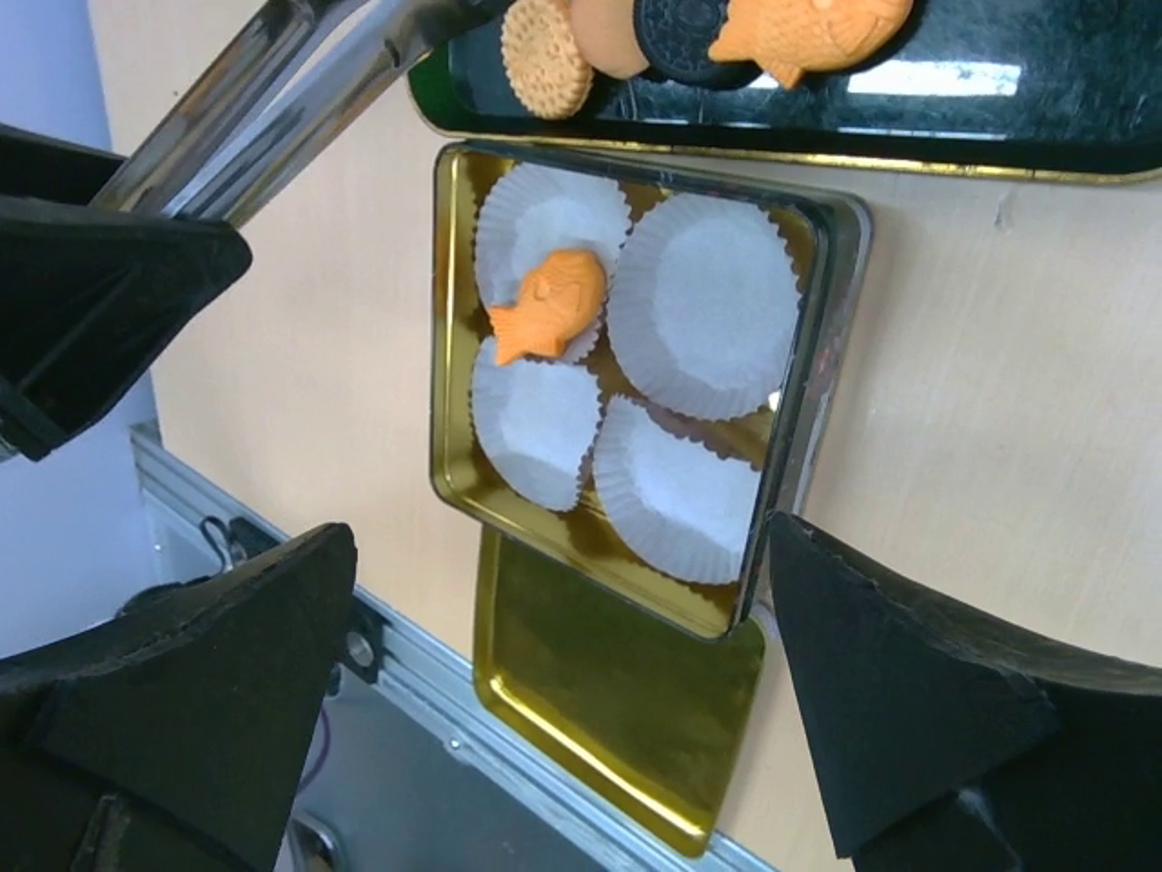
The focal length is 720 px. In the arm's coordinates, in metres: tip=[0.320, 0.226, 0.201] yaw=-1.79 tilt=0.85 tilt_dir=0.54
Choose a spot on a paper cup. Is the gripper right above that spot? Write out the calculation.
Paper cup: at (676, 500)
Where the gripper would land: (797, 411)
Offset right in the picture ≈ -0.070 m
Offset up in the picture ≈ -0.061 m
Picture right, in the arm's axes = (cos(yaw), sin(yaw)) = (cos(-1.79), sin(-1.79)) = (-0.217, -0.976)
Picture up, in the arm's axes = (-sin(yaw), cos(yaw)) = (0.976, -0.217)
Move = offset right × picture right + offset up × picture up = -0.070 × (-0.217, -0.976) + (-0.061) × (0.976, -0.217) = (-0.044, 0.082) m
Target = tip + move = (0.320, 0.226) + (-0.044, 0.082) = (0.276, 0.308) m
Length of the move = √((-0.044)² + 0.082²) = 0.093 m
Lined up (within 0.02 m)? 0.093 ≥ 0.02, so no
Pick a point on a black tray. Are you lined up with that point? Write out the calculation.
Black tray: at (1039, 89)
Where the gripper would land: (797, 411)
Offset right in the picture ≈ 0.052 m
Offset up in the picture ≈ 0.099 m
Picture right, in the arm's axes = (cos(yaw), sin(yaw)) = (cos(-1.79), sin(-1.79)) = (-0.217, -0.976)
Picture up, in the arm's axes = (-sin(yaw), cos(yaw)) = (0.976, -0.217)
Move = offset right × picture right + offset up × picture up = 0.052 × (-0.217, -0.976) + 0.099 × (0.976, -0.217) = (0.085, -0.072) m
Target = tip + move = (0.320, 0.226) + (0.085, -0.072) = (0.405, 0.154) m
Length of the move = √(0.085² + (-0.072)²) = 0.111 m
Lined up (within 0.02 m)? 0.111 ≥ 0.02, so no
